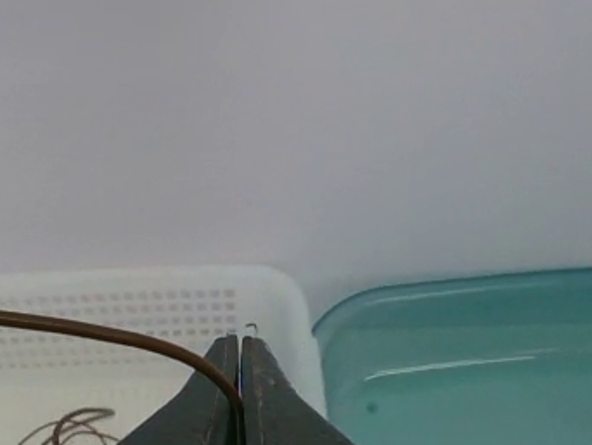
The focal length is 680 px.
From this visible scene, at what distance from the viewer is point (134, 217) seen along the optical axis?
17.58 inches

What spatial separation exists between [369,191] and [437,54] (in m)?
0.110

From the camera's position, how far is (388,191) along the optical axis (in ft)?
1.440

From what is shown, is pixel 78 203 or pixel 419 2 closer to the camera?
pixel 419 2

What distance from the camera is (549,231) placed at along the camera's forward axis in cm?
48.7

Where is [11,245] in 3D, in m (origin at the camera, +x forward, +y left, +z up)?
(0.463, 0.205, -0.016)

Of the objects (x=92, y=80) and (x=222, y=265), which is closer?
(x=92, y=80)

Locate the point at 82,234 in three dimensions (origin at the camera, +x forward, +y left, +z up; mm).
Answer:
(458, 151, -8)

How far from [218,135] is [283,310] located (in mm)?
155

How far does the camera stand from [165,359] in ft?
1.798

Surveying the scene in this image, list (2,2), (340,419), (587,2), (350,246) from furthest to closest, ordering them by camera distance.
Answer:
(340,419) > (350,246) > (587,2) > (2,2)

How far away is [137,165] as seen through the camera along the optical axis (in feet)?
1.327

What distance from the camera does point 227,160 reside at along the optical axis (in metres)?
0.405

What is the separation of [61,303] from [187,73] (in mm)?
236

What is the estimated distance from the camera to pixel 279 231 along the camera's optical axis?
0.467 m

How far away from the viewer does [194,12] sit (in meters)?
0.320

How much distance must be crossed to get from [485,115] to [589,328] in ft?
0.879

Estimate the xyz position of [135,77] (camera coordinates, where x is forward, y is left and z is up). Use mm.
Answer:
(349, 85, 74)

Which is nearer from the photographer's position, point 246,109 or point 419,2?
point 419,2

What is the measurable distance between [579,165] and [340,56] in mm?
176

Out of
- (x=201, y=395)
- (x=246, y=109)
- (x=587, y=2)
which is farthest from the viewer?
(x=246, y=109)

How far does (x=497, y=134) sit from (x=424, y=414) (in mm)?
246

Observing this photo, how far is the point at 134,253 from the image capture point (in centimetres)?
48.2
